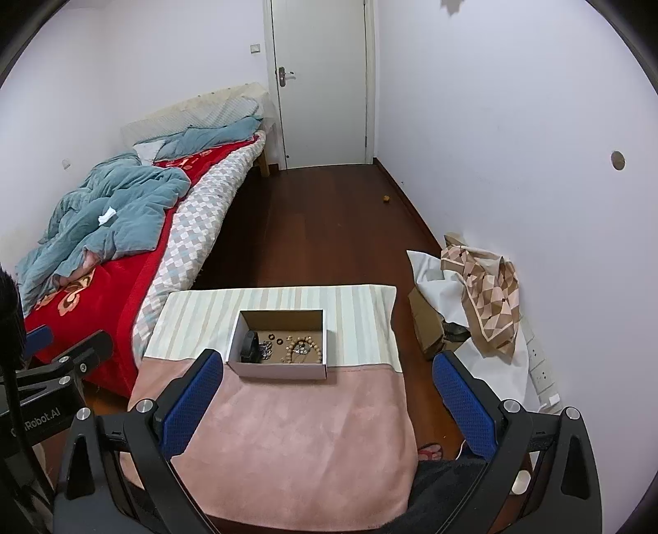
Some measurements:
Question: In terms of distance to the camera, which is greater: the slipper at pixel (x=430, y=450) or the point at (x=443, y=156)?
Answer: The point at (x=443, y=156).

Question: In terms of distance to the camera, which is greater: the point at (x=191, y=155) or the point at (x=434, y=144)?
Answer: The point at (x=191, y=155).

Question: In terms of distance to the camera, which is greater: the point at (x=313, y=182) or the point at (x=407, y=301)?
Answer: The point at (x=313, y=182).

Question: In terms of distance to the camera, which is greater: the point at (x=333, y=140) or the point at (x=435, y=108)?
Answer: The point at (x=333, y=140).

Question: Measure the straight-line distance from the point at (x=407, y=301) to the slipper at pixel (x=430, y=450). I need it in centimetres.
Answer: About 69 centimeters.

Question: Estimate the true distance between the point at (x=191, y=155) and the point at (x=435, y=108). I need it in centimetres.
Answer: About 167 centimeters.

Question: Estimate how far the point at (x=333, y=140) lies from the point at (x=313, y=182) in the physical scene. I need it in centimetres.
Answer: About 54 centimeters.

